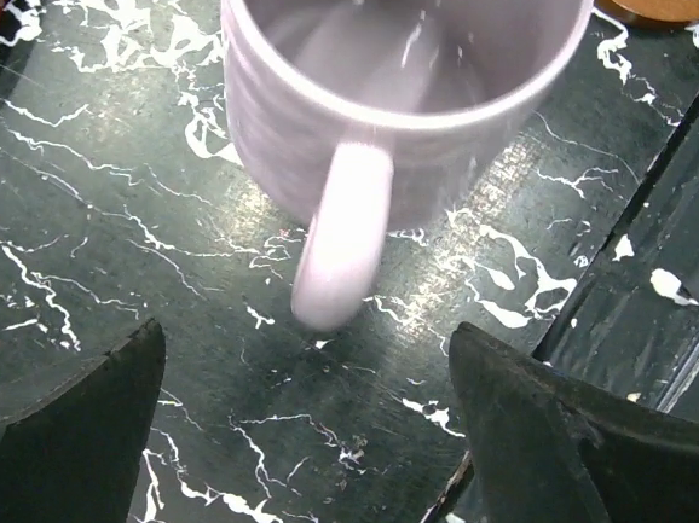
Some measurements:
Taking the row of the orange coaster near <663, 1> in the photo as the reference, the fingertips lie below it.
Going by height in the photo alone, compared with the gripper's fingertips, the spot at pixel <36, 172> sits higher.
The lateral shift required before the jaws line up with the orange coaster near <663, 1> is 17.4 cm to the right.
